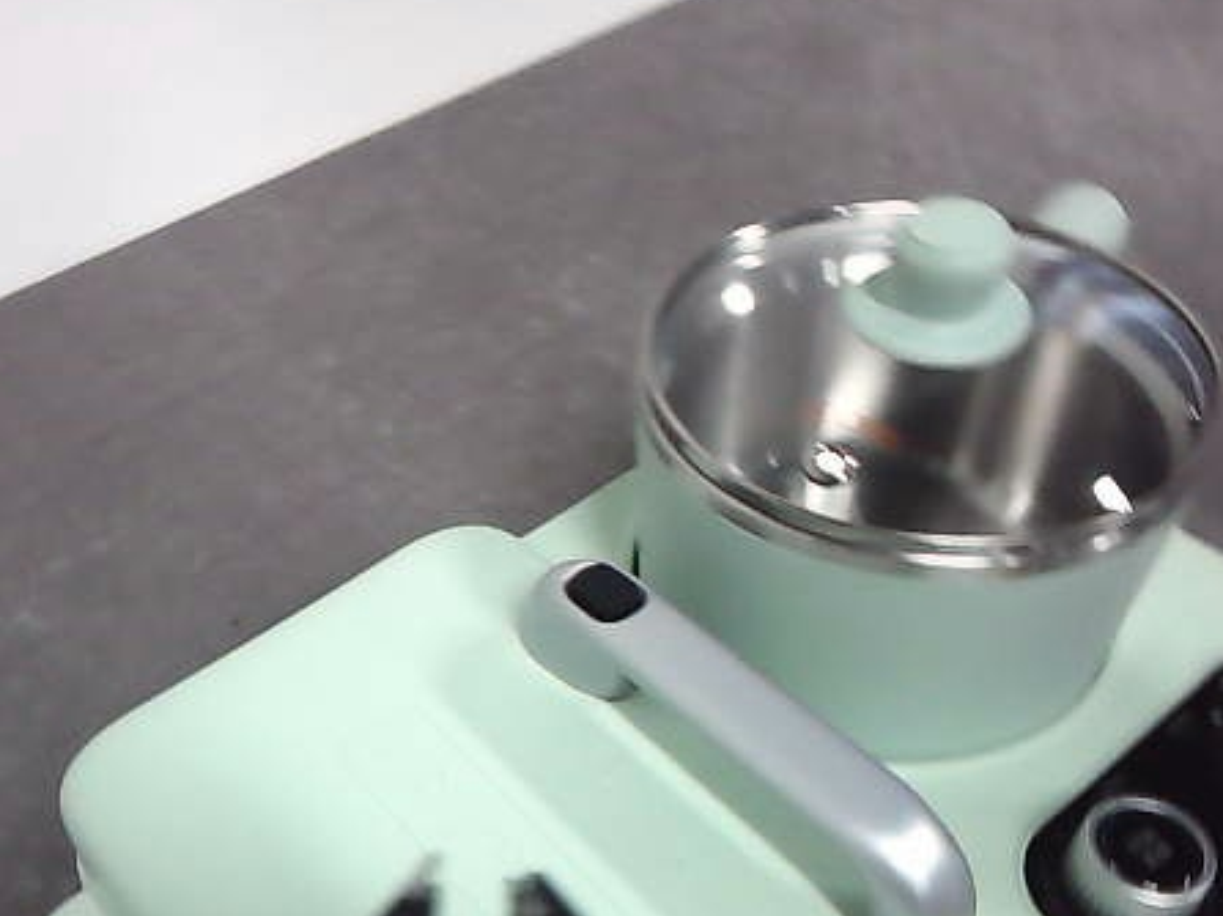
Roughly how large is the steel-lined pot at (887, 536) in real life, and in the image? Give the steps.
Actual size ≈ 15.4 cm
Edges: (926, 204), (926, 755)
Apparent size = 755 − 204 = 551 px
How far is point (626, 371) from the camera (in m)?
0.594
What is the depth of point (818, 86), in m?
0.762
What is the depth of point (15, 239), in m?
0.658
